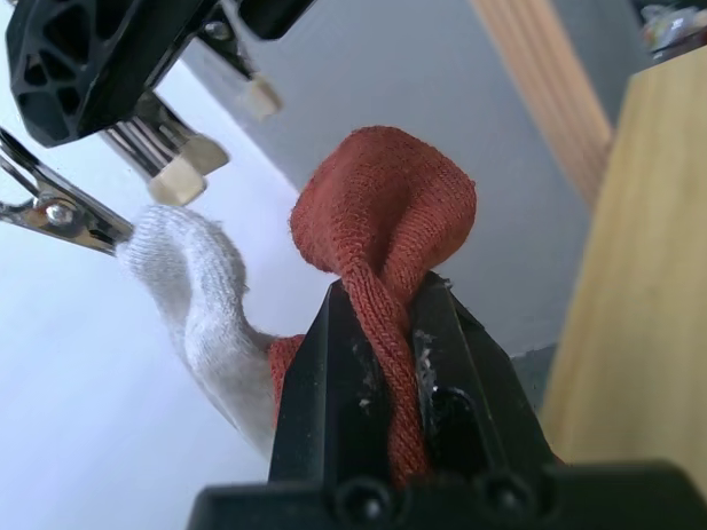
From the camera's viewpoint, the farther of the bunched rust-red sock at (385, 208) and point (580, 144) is point (580, 144).
